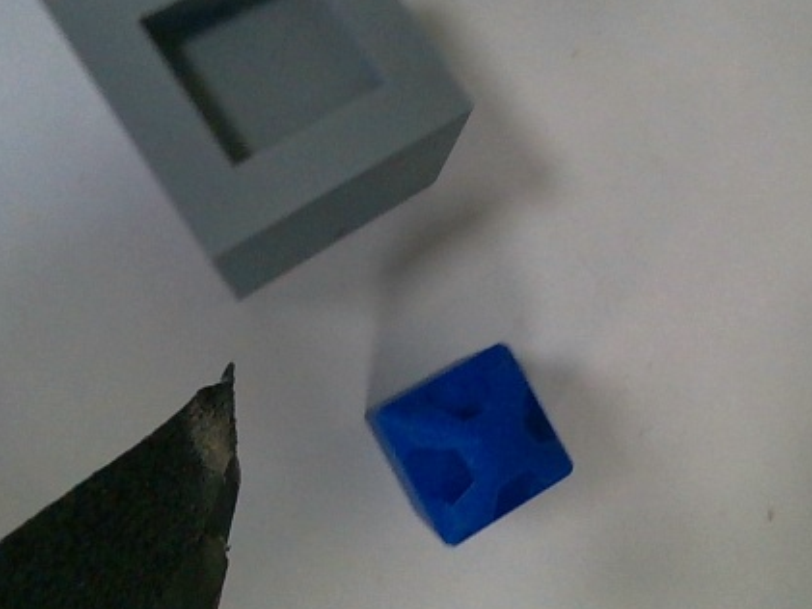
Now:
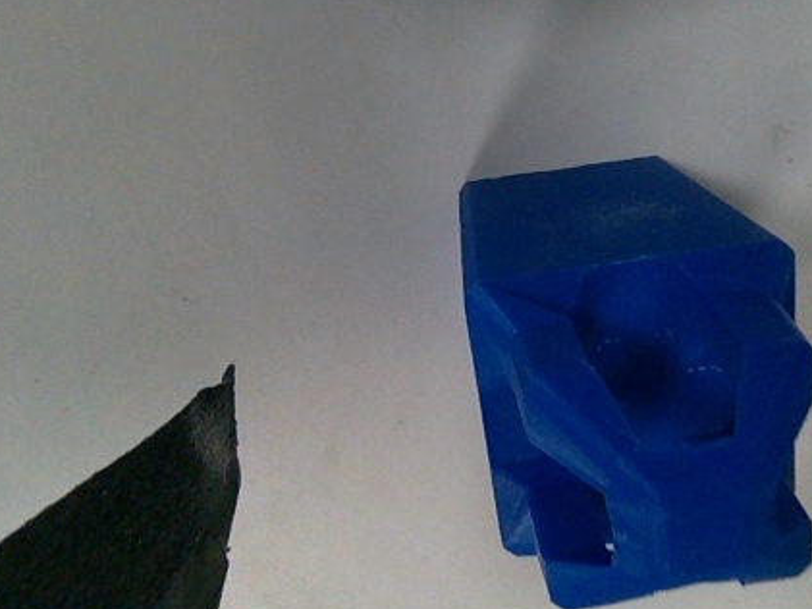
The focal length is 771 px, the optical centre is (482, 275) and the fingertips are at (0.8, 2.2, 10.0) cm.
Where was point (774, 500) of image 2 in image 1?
[525, 419]
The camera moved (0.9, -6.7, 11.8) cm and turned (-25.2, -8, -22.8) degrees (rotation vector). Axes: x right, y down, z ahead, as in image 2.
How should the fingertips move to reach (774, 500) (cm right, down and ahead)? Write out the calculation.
In image 1: (525, 419)
Lens distortion: small
Corrected for the turn = (525, 419) rotated by (25.2, 8, 22.8) degrees = (642, 110)
Disparity in y = 110 - 500 = -390 px
Pixels from centre = 110 - 275 = -165 px
Depth = (focal length · move down - pixels from centre · move ahead) / disparity = (771 · (-6.7) - (-165) · 11.8) / (-390) = (-5165.7 - (-1947)) / (-390) = -3218.7 / (-390) = 8.3 cm
Right of the camera = (x - centre x) · depth / focal length = (774 - 482) · 8.3 / 771 = 3.1 cm
Down from the camera = (y - centre y) · depth / focal length = (500 - 275) · 8.3 / 771 = 2.4 cm
Offset = (right, down, depth) - fingertips = (3.1, 2.4, 8.3) - (0.8, 2.2, 10.0) = (2.3, 0.2, -1.7) cm
Between the fingers? maybe
